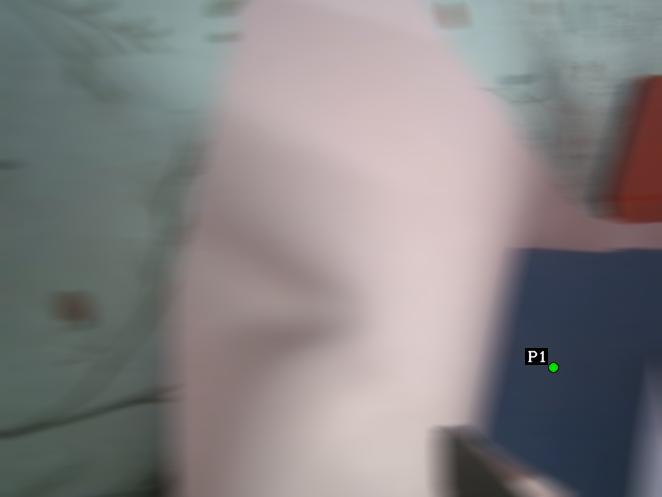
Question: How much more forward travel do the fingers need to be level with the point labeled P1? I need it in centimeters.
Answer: 6.8 cm

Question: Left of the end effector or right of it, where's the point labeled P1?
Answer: right

